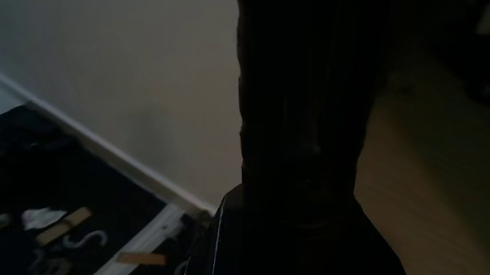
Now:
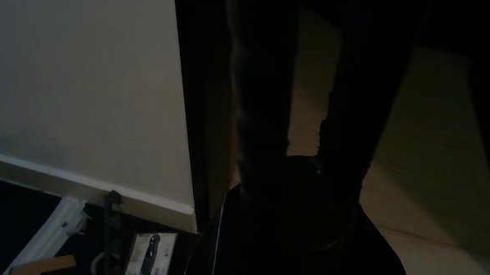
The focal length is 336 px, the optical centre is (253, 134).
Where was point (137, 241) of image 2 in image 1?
hidden
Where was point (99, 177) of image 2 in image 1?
[197, 195]
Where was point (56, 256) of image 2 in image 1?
[153, 252]
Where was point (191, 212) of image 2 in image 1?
hidden
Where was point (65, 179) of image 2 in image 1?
[171, 189]
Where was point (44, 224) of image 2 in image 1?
[149, 222]
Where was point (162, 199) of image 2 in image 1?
hidden
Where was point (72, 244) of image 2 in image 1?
[166, 246]
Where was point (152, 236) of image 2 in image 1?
hidden
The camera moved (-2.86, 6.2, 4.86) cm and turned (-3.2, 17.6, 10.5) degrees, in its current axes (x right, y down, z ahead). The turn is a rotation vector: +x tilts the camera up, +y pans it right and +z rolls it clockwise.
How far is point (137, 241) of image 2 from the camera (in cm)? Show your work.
Same point in image 1: hidden, so can't triangulate
Estimated depth ~ 74.0 cm
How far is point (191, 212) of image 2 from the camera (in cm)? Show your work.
Same point in image 1: hidden, so can't triangulate
Estimated depth ~ 73.3 cm
